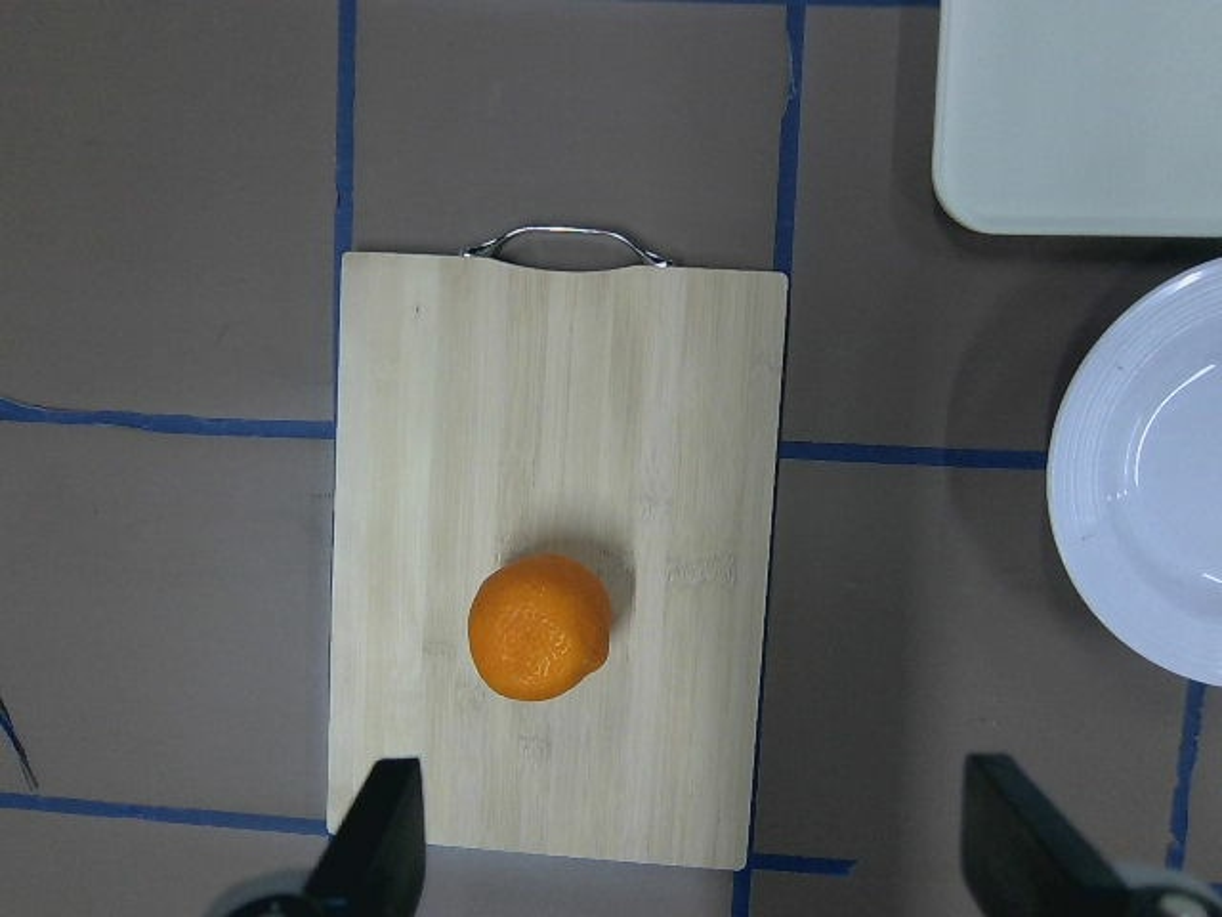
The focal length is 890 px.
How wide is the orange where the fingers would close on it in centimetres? 7.0 cm
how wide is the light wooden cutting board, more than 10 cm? yes
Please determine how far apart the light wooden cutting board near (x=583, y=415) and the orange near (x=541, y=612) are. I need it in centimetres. 11.6 cm
